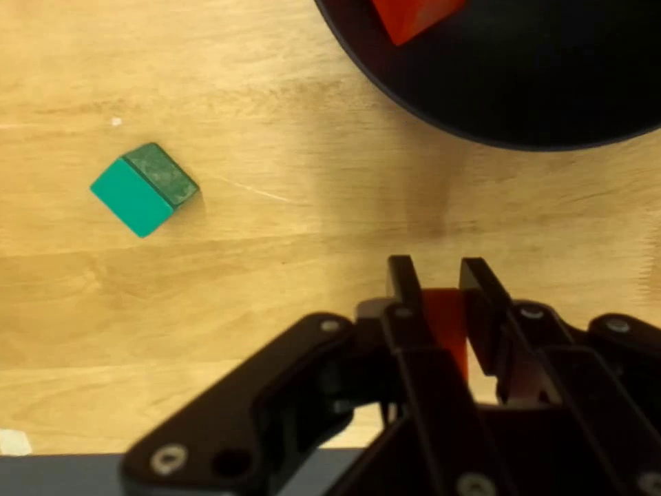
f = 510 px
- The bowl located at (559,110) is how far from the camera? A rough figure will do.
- 18 cm
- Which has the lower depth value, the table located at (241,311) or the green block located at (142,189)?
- the green block
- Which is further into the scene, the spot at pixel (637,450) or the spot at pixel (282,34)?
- the spot at pixel (282,34)
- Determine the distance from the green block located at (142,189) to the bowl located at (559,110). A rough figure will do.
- 17 cm
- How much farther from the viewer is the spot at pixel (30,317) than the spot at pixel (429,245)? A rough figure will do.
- 5 cm
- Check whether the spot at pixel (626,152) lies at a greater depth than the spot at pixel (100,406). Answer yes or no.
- no
